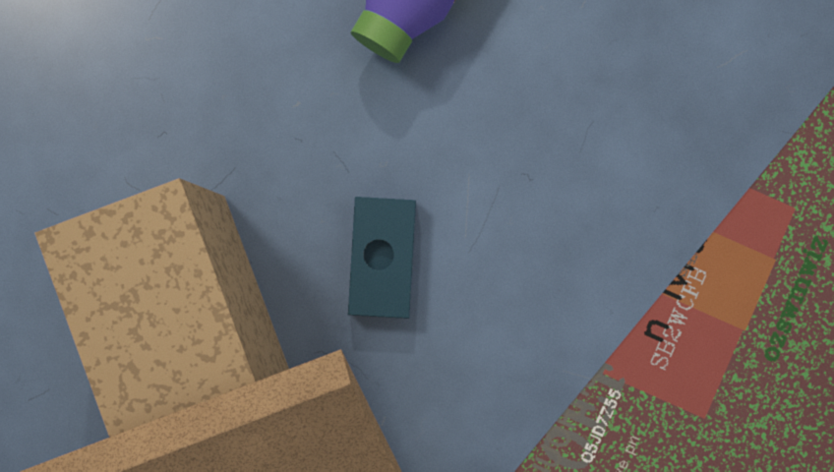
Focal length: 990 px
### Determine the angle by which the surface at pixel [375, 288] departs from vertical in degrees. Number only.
90

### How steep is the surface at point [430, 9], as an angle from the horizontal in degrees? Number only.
55

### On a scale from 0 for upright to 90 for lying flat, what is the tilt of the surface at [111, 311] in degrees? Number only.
90

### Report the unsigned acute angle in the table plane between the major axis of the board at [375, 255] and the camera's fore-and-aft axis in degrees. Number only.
1

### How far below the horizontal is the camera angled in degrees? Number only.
88

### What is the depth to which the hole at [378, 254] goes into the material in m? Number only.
0.007

